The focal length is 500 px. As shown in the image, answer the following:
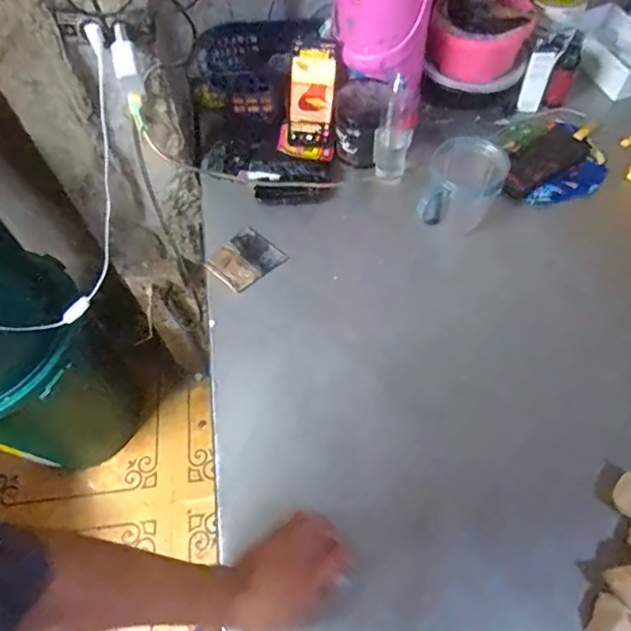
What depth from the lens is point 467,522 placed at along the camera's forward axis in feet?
1.935

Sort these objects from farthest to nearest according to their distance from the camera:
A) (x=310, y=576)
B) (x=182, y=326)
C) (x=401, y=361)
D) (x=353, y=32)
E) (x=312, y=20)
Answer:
(x=182, y=326), (x=312, y=20), (x=353, y=32), (x=401, y=361), (x=310, y=576)

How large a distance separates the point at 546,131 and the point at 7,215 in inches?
51.27

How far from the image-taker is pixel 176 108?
832 millimetres

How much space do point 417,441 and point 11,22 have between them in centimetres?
75.1

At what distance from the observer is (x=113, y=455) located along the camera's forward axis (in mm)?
1528

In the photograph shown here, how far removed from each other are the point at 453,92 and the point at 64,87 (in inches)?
26.24

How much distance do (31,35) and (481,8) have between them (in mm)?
702

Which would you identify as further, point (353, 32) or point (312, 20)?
point (312, 20)

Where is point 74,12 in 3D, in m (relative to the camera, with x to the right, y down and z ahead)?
(-0.310, -0.389, 0.649)

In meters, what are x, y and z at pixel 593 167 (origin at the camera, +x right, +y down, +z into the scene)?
(0.472, -0.251, 0.871)

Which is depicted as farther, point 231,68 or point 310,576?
point 231,68

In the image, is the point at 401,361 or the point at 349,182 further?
the point at 349,182

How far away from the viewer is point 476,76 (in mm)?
931

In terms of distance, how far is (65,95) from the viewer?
75.2 cm

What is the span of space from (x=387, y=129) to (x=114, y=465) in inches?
49.55

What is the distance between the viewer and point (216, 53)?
944 mm

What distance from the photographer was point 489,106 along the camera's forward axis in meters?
0.971

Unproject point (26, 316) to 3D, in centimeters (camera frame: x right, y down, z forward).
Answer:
(-59.6, 0.3, 101.7)

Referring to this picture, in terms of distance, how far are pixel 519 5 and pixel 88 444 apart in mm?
1538

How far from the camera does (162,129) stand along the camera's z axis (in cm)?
84.2

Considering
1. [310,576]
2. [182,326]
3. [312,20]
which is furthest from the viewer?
[182,326]

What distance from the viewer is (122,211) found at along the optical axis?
0.967 meters
